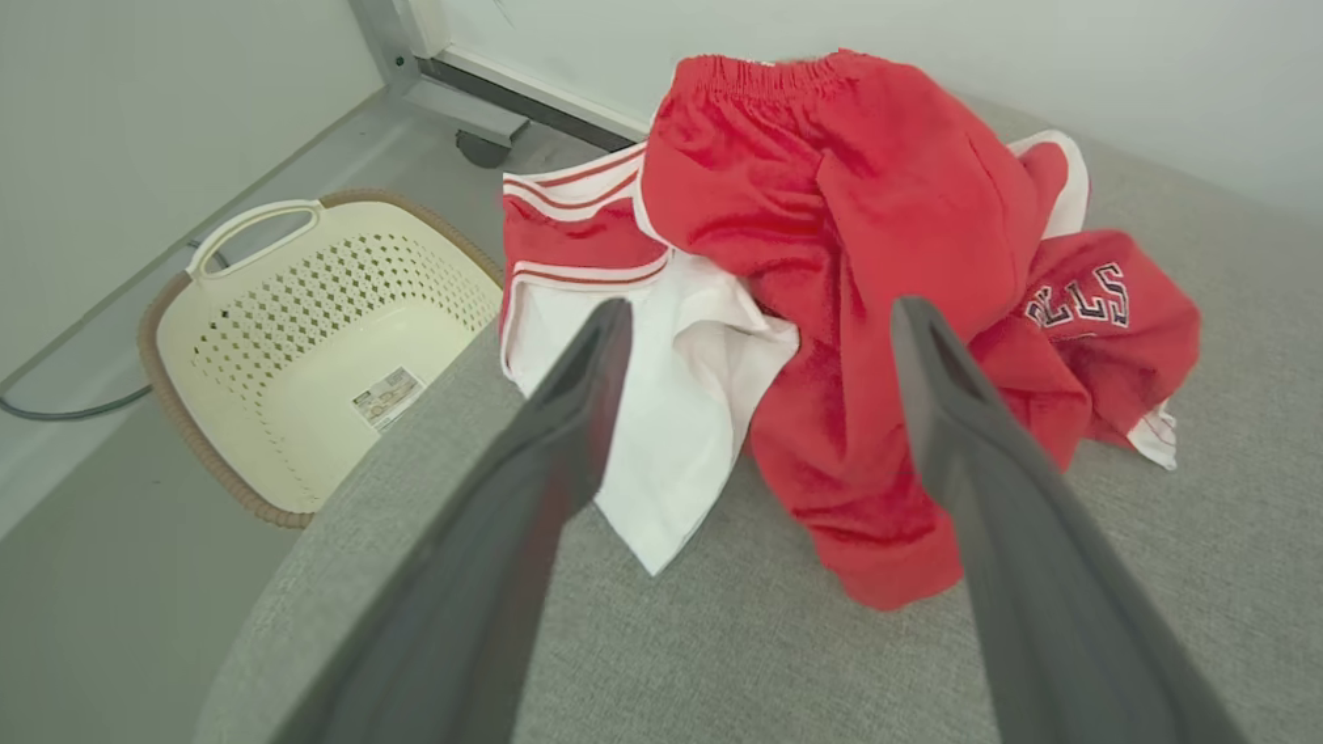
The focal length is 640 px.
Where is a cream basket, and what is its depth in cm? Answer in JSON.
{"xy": [350, 278], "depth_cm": 63.5}
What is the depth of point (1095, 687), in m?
0.06
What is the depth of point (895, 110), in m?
0.24
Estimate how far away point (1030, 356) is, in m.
0.20
